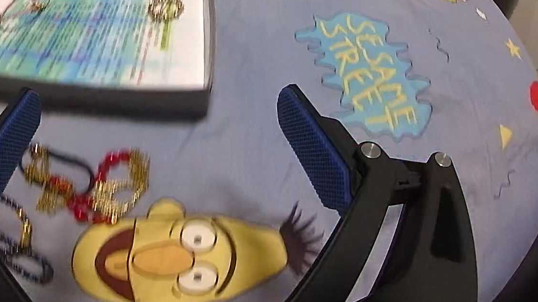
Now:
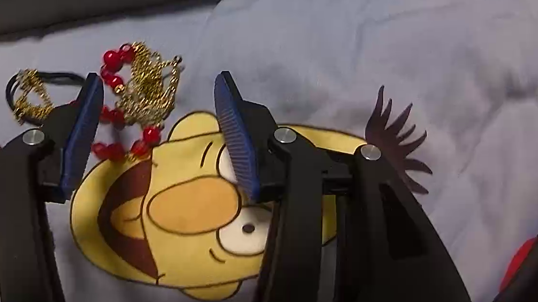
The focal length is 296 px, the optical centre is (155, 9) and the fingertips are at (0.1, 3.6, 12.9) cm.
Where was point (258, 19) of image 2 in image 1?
[223, 148]
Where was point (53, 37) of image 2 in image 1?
[58, 117]
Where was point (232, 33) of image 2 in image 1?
[203, 155]
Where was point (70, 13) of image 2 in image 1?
[77, 105]
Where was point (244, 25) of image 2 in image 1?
[213, 151]
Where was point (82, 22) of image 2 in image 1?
[84, 112]
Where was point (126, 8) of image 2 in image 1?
[121, 110]
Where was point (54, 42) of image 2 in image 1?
[59, 123]
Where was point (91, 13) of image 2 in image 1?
[92, 106]
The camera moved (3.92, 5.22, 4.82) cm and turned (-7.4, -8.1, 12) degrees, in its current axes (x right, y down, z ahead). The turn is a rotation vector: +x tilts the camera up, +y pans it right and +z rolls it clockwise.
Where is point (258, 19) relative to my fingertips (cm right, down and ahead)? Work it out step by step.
Match in image 1: (223, 148)
Lens distortion: too large to triangulate
Estimated depth ≈ 13.8 cm
Right of the camera ≈ 5.1 cm
Down from the camera ≈ 0.5 cm
Offset = (right, down, depth) − fingertips = (5.1, 0.5, 13.8) − (0.1, 3.6, 12.9) = (5.0, -3.1, 0.9) cm
Is that point where the fingertips would close? no
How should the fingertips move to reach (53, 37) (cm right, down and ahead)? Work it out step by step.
Match in image 1: (58, 117)
Lens distortion: large, but it mostly cancels out here
With the camera's turn undone = (58, 117) rotated by (7.4, 8.1, -12) degrees = (124, 85)
Shift in x = 124 − 53 = 71 px
Pixels from centre = 124 − 155 = -31 px
Depth = (focal length × move right − pixels from centre × move ahead) ÷ shift = (296 × 3.92 − (-31) × 4.82) ÷ 71 = (1160.32 − (-149.42)) ÷ 71 = 1309.74 ÷ 71 = 18.4 cm
Right of the camera ≈ -6.7 cm
Down from the camera ≈ 1.9 cm
Offset = (right, down, depth) − fingertips = (-6.7, 1.9, 18.4) − (0.1, 3.6, 12.9) = (-6.8, -1.7, 5.5) cm
Is that point where the fingertips would close? no
